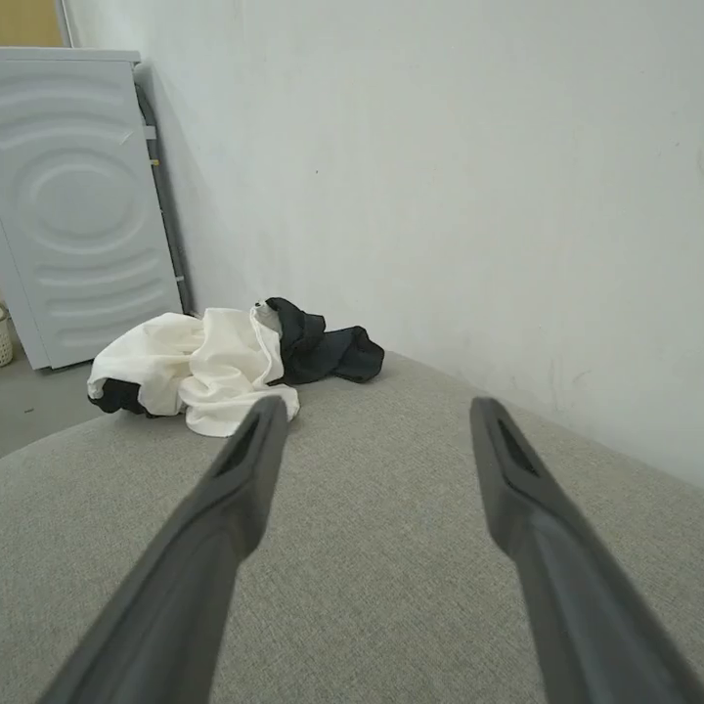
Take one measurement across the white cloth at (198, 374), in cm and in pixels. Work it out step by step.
Physical size ≈ 19.1 cm
Endpoints: (88, 386), (282, 365)
Apparent size = √((282 - 88)² + (386 - 365)²) = 195 px
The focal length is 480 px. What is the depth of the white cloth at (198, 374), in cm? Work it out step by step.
Depth = focal length × physical size / apparent size = 480 × 19.1 / 195 = 47.0 cm
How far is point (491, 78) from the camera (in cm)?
54.0
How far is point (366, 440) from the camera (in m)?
0.42
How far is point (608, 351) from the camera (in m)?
0.53
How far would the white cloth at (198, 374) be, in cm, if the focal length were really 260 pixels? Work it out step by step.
Depth = focal length × physical size / apparent size = 260 × 19.1 / 195 = 25.5 cm
